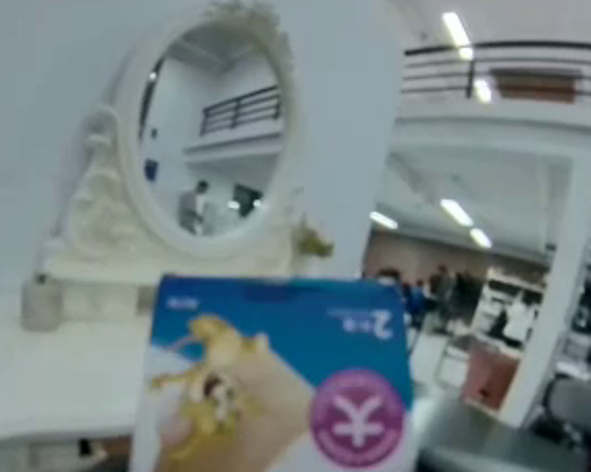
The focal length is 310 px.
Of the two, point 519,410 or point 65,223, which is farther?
point 519,410

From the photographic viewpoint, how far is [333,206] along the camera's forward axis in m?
1.212

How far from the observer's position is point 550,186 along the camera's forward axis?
128.21 inches

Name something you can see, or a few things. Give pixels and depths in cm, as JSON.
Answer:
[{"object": "table", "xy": [53, 362], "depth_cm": 33.3}]

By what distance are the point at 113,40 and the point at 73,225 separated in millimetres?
411

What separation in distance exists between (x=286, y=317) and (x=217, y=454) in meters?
0.044

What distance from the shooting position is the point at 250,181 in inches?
36.34

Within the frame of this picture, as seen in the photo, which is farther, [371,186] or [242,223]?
[371,186]

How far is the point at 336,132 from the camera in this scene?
3.780 ft

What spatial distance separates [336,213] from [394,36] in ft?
3.060

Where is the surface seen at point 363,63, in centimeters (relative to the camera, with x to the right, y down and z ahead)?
(27.2, -69.8, 123.1)

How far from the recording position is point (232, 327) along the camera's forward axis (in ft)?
0.284

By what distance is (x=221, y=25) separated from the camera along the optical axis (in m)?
0.746

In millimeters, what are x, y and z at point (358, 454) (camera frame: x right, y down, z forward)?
(18, 57, 70)

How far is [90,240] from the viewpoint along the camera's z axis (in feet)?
1.922

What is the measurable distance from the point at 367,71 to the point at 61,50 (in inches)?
42.86

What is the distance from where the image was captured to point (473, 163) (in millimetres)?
3589

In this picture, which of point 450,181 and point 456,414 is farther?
point 450,181
